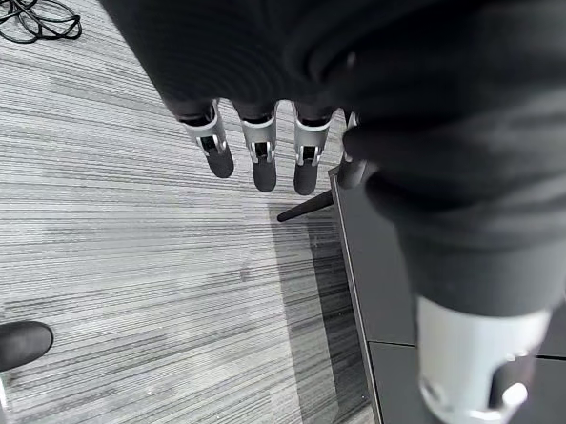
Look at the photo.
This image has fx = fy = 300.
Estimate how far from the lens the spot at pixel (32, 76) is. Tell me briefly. Approximately 56.3 cm.
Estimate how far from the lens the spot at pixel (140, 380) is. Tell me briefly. Approximately 52.9 cm.
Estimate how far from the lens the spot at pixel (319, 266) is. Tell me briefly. Approximately 88.8 cm.
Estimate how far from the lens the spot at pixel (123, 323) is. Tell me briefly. Approximately 53.8 cm.
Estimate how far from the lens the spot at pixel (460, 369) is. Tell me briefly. Approximately 7.8 cm.
